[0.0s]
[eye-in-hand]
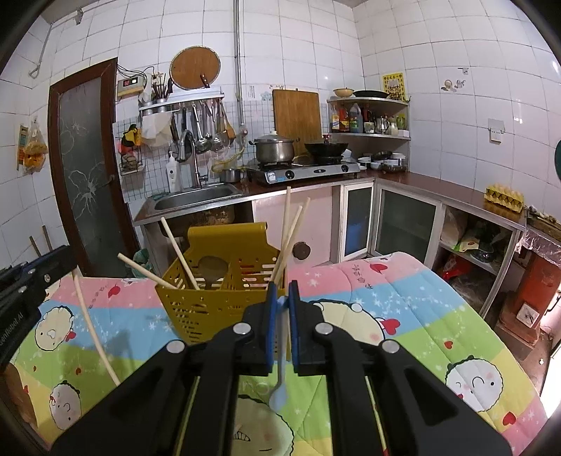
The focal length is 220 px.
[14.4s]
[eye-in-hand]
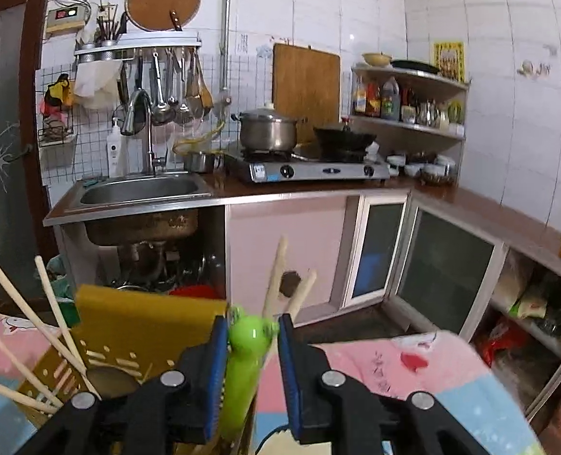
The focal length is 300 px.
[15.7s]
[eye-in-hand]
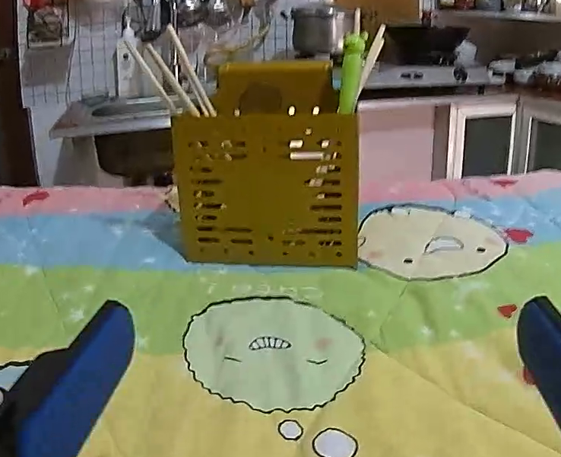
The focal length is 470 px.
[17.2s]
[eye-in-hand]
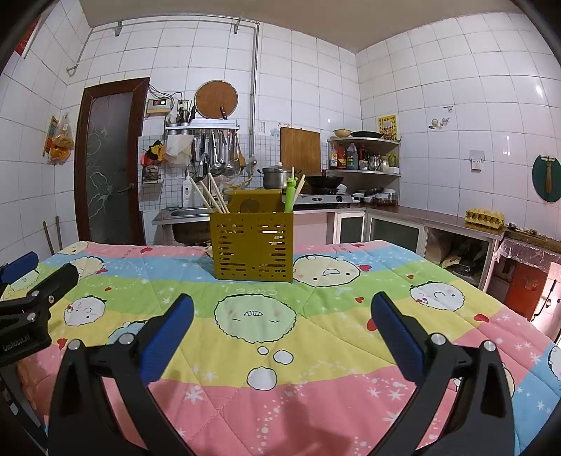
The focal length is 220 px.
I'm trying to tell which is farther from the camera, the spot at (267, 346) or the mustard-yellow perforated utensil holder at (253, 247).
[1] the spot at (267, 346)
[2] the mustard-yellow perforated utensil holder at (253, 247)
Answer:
2
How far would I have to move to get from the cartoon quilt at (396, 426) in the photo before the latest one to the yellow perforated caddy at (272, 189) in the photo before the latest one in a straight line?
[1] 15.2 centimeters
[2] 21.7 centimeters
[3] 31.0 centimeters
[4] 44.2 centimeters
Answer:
2
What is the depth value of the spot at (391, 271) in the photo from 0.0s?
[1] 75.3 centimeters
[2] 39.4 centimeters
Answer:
2
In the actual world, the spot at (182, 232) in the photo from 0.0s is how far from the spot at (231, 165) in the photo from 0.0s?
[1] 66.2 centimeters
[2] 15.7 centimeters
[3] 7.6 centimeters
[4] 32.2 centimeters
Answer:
1
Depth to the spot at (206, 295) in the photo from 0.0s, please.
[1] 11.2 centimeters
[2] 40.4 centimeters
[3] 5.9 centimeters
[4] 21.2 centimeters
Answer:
4
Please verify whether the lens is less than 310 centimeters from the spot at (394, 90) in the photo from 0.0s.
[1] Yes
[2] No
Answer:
1
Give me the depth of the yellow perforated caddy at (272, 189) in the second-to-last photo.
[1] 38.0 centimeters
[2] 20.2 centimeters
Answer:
1
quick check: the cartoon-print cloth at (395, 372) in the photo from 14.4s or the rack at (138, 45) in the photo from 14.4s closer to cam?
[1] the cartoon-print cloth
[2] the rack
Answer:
1
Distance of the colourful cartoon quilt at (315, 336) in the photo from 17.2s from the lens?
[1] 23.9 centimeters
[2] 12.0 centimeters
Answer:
1
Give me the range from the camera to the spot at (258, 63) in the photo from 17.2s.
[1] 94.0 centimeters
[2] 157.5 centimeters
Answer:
2
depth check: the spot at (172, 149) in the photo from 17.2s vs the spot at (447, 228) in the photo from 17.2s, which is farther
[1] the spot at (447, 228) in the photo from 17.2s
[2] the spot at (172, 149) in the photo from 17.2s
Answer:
2
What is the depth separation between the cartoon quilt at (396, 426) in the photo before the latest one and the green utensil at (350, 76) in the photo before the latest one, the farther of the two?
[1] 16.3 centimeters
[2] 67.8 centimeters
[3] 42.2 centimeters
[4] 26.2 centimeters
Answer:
1
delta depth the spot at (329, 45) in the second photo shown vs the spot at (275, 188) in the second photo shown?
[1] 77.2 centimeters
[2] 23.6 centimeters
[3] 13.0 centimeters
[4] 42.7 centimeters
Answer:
4
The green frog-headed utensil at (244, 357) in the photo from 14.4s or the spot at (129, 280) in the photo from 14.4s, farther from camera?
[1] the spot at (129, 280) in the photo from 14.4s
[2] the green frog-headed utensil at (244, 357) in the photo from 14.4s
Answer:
1
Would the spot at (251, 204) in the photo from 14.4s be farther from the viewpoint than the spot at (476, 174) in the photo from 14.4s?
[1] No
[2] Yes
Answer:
1
